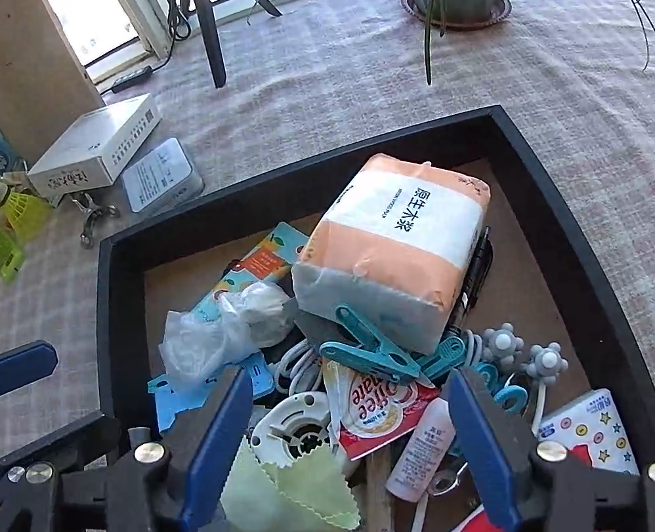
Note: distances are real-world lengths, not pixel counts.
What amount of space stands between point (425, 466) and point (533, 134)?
0.896 feet

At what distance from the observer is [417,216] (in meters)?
0.21

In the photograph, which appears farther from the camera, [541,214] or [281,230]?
[281,230]

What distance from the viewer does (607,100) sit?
298 mm

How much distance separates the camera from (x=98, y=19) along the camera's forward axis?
0.44 metres

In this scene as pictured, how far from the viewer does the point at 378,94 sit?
350 mm

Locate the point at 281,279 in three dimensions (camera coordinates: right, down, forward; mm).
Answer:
(-30, 9, 267)

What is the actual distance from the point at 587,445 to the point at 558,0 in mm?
523

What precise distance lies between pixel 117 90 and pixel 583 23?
2.010ft

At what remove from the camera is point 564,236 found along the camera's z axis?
20.8 centimetres

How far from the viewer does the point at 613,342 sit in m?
0.18

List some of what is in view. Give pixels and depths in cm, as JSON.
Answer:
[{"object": "black tray", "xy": [545, 208], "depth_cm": 22.2}, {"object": "small white bottle", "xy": [424, 454], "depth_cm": 17.7}, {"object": "green cloth", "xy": [283, 507], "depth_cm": 16.5}, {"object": "crumpled plastic bag", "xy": [217, 330], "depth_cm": 22.6}, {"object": "orange tissue pack", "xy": [394, 251], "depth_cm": 19.5}]

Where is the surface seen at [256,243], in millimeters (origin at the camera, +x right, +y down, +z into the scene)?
(-54, -17, 303)

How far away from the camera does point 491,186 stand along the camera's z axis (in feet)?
0.92

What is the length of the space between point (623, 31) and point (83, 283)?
67.0 centimetres

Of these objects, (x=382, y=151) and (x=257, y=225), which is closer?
(x=382, y=151)

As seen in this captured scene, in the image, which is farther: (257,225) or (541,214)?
(257,225)

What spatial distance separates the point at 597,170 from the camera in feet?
0.89
